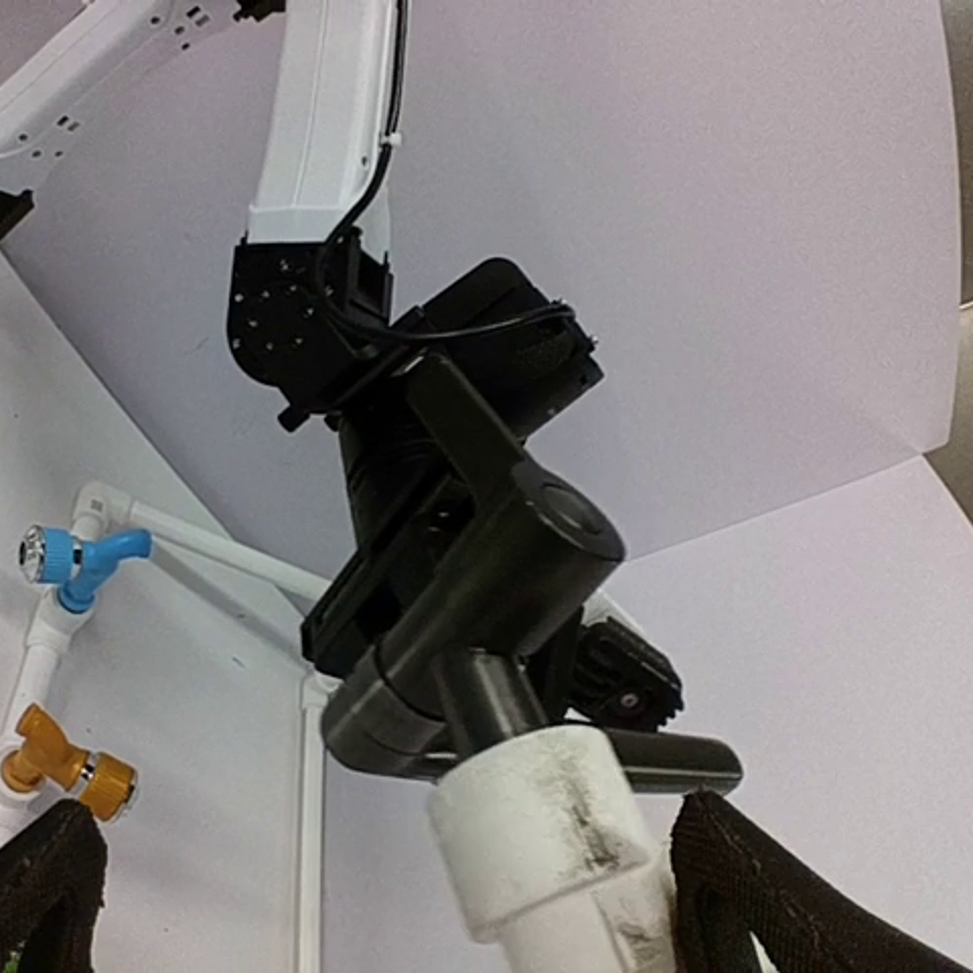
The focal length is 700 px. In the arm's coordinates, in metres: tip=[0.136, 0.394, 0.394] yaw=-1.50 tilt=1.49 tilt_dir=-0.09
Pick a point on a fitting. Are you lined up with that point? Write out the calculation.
Fitting: pixel (566, 852)
Spot straight below the gripper: left of the image
Gap right in the image ≈ 0.018 m
Gap up in the image ≈ 0.000 m
Image right, in the arm's axes = (cos(yaw), sin(yaw)) = (cos(-1.50), sin(-1.50)) = (0.071, -0.997)
Image up, in the arm's axes = (-sin(yaw), cos(yaw)) = (0.997, 0.071)
Move = gap right × image right + gap up × image up = 0.018 × (0.071, -0.997) + 0.000 × (0.997, 0.071) = (0.001, -0.018) m
New position = tip + move = (0.136, 0.394) + (0.001, -0.018) = (0.137, 0.376) m
Length of the move = √(0.001² + (-0.018)²) = 0.018 m
Lined up (within 0.02 m)? 0.018 < 0.02, so yes
